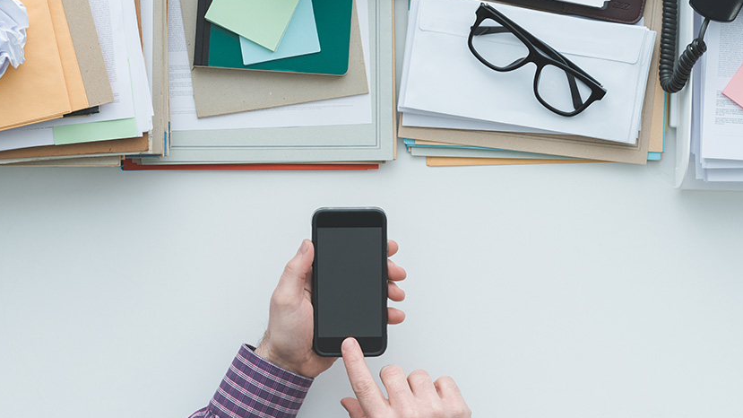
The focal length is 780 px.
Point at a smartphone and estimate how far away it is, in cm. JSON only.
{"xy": [349, 279], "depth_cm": 69.7}
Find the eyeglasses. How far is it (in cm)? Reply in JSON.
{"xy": [539, 56], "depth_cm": 74.3}
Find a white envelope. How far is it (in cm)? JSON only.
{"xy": [514, 90], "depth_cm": 76.2}
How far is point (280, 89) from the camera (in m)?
0.77
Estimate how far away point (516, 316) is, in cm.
78.5
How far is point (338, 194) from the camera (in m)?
0.78
